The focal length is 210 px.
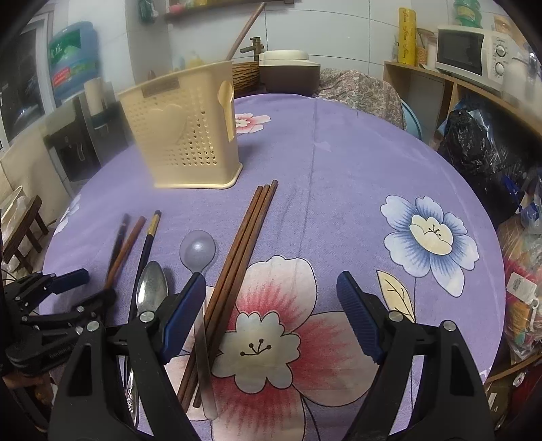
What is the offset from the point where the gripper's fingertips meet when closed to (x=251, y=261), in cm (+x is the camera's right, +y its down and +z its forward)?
(-1.9, 0.1, 5.2)

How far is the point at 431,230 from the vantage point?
0.187m

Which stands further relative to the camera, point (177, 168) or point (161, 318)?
point (177, 168)

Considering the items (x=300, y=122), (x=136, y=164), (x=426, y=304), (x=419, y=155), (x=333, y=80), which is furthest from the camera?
(x=333, y=80)

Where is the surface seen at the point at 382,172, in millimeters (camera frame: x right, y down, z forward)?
(162, -69, 269)

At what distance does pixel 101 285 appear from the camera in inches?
6.27

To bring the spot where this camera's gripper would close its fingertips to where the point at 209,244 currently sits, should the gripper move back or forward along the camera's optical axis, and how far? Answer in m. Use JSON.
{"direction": "forward", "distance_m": 0.064}

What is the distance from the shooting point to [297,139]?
1.152 feet

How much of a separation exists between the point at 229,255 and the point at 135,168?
0.970 ft

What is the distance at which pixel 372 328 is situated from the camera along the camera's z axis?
66 millimetres

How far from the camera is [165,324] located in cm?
6.2

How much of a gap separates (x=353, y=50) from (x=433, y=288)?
1.257 metres

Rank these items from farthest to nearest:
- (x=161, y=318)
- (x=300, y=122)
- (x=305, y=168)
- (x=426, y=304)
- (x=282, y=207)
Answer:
(x=300, y=122), (x=305, y=168), (x=282, y=207), (x=426, y=304), (x=161, y=318)

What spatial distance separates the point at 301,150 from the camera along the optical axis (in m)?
0.320

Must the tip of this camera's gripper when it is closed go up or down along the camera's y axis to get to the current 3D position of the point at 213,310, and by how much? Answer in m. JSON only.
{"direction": "down", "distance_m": 0.034}

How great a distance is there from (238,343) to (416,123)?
3.648ft

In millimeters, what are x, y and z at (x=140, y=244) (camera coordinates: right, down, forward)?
(-147, 28, 200)

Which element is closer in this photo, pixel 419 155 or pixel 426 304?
pixel 426 304

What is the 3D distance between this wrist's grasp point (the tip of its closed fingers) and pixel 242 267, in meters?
0.051

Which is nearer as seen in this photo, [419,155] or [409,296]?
[409,296]

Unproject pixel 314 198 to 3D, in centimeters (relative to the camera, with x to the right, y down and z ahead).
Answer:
(4.9, -2.4, 23.5)

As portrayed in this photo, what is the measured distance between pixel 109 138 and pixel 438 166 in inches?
47.99

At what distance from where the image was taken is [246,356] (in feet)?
0.402

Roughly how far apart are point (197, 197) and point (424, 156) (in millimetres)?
396

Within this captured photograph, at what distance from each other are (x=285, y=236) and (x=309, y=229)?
26 mm

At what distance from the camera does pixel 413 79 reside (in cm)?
81.3

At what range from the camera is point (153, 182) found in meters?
0.278
